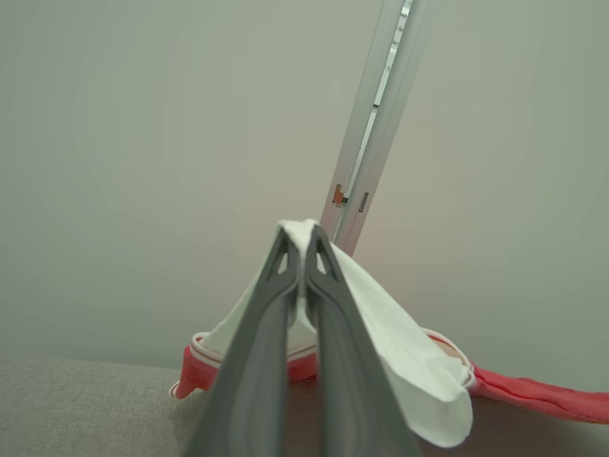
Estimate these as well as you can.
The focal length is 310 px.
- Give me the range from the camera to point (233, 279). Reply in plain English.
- The camera is 522 millimeters from point (233, 279).
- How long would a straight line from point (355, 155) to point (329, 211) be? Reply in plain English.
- The distance is about 98 millimeters.
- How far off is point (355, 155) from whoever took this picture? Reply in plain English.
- Maybe 485 millimeters.
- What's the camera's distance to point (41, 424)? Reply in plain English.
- Somewhere near 178 millimeters.
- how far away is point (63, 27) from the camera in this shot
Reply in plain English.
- 358 millimeters.
